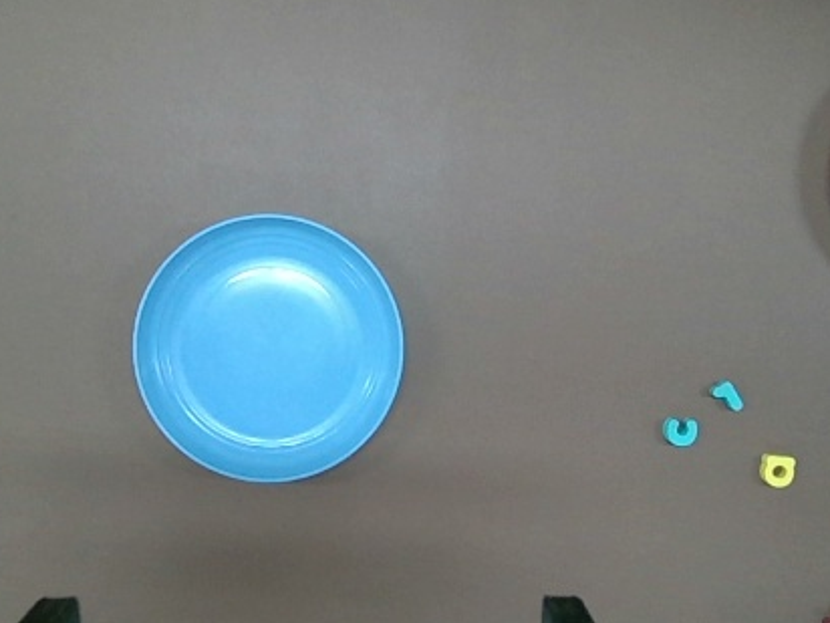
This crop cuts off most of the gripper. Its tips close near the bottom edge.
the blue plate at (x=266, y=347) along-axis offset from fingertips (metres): 0.429
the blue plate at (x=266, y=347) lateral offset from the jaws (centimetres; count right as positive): -6.3
